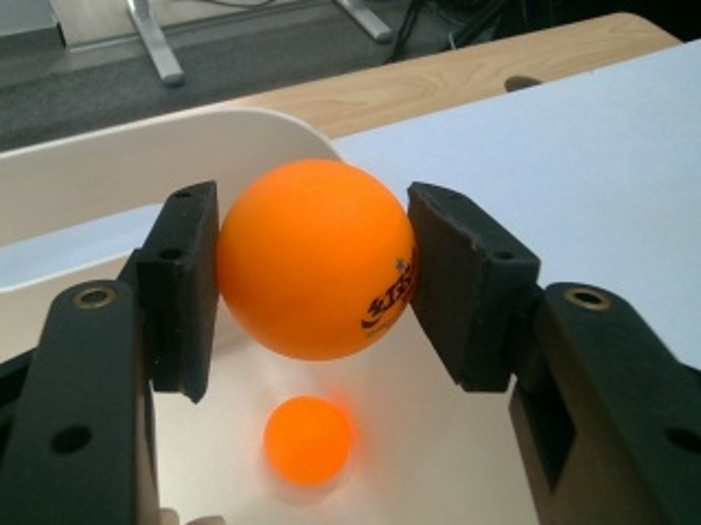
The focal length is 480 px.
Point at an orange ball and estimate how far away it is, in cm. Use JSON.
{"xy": [307, 432], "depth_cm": 22.5}
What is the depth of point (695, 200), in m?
0.376
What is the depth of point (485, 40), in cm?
156.6
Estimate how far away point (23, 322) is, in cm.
19.5
